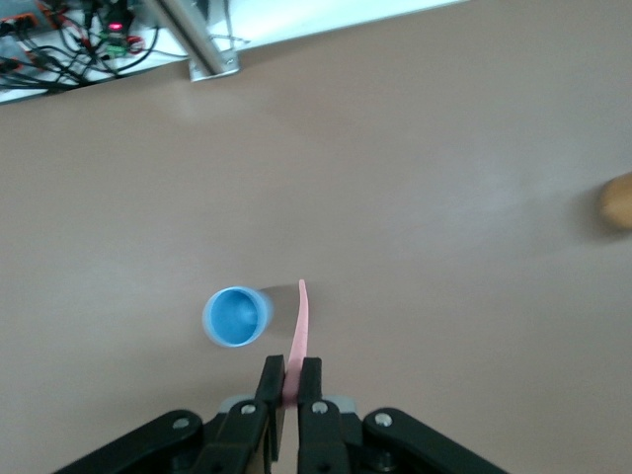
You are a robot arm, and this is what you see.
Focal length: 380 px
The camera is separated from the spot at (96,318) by 64 centimeters.
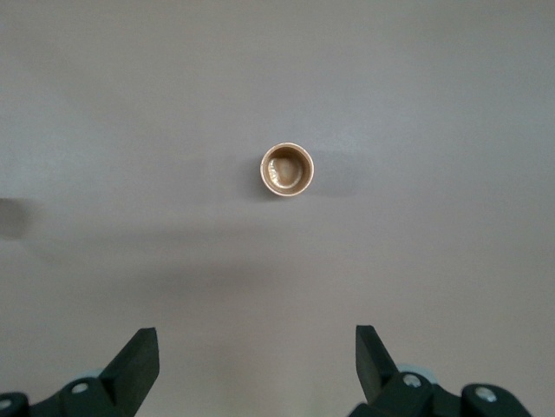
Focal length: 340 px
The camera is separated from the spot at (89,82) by 62 centimeters.
